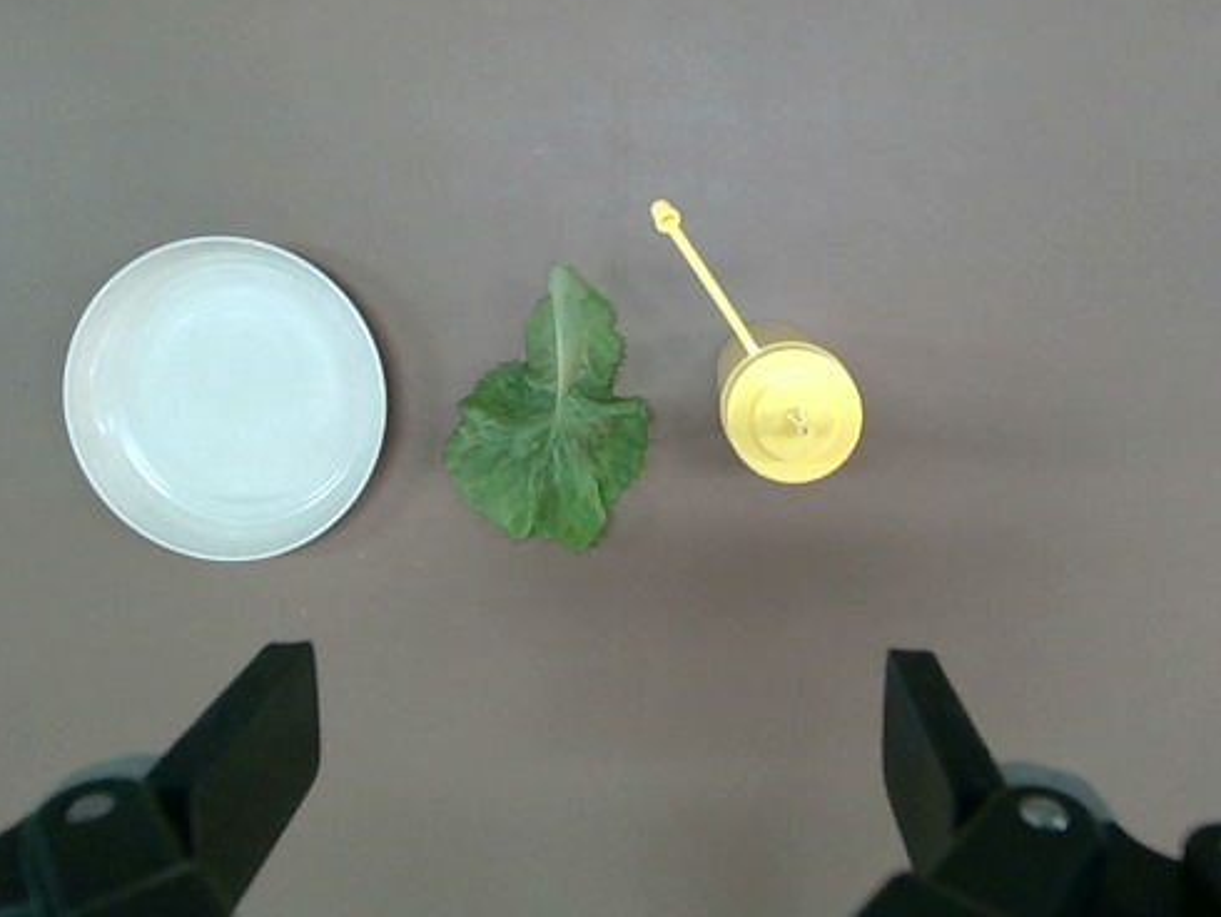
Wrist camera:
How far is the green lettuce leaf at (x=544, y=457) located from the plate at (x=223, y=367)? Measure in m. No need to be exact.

About 0.21 m.

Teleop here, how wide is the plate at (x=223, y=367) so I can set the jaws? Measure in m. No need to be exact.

About 0.20 m.

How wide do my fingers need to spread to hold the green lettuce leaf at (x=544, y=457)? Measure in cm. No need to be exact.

About 11 cm.

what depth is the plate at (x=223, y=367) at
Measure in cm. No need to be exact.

About 60 cm.

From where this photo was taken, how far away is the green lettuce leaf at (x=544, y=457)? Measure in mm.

About 585 mm.

